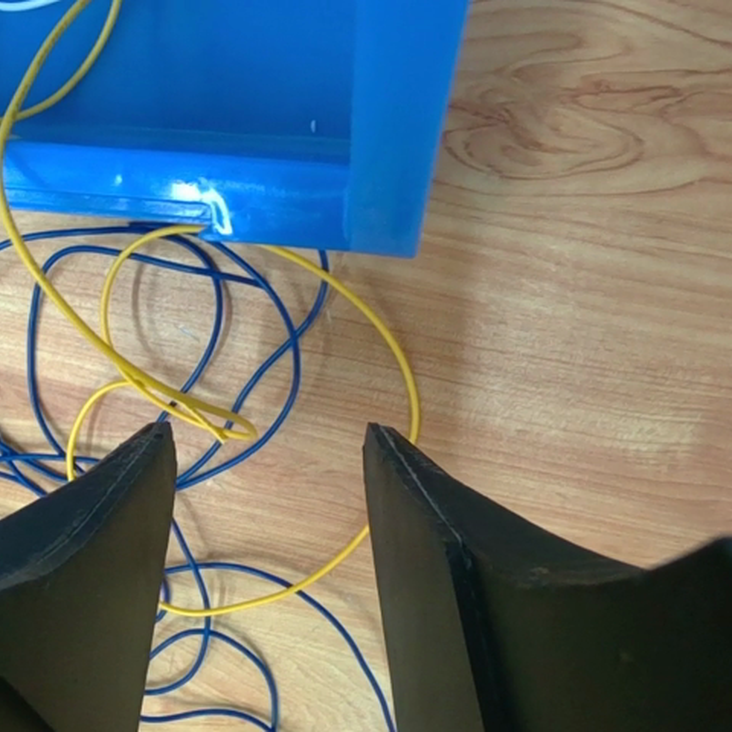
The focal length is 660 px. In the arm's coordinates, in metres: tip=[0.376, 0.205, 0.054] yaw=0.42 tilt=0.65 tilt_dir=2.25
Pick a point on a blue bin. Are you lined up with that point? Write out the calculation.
Blue bin: pixel (247, 122)
Where the gripper would land if lowered straight down: (291, 395)
Gap right in the image ~ -0.012 m
Gap up in the image ~ 0.072 m
Image right, in the arm's axes = (cos(yaw), sin(yaw)) = (cos(0.42), sin(0.42)) = (0.913, 0.408)
Image up, in the arm's axes = (-sin(yaw), cos(yaw)) = (-0.408, 0.913)
Move = gap right * image right + gap up * image up = -0.012 * (0.913, 0.408) + 0.072 * (-0.408, 0.913) = (-0.040, 0.061) m
Goal = tip + move = (0.376, 0.205) + (-0.040, 0.061) = (0.336, 0.266) m
Length of the move = sqrt((-0.040)**2 + 0.061**2) = 0.073 m
Lined up (within 0.02 m)? 0.073 >= 0.02, so no
